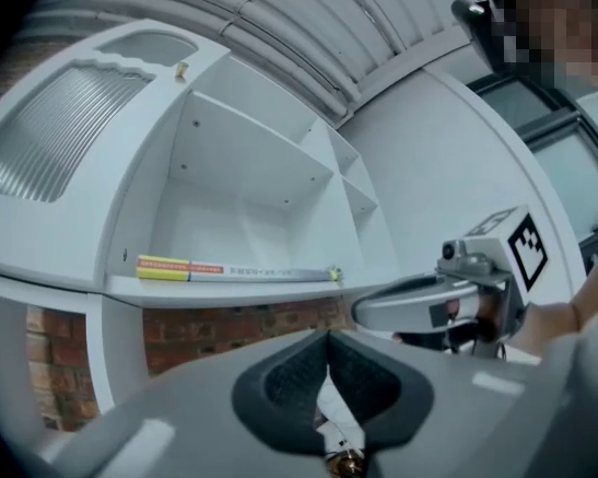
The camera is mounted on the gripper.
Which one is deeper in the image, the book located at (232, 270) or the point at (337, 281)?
The more distant is the point at (337, 281).

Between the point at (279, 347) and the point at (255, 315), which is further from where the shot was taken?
The point at (255, 315) lies farther out.

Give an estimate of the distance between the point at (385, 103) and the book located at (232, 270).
I get 161.0 cm.

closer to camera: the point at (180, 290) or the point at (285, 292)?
It looks like the point at (180, 290) is nearer.

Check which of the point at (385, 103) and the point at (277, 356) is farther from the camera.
The point at (385, 103), I'd say.

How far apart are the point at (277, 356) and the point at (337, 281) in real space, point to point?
roughly 22.7 cm

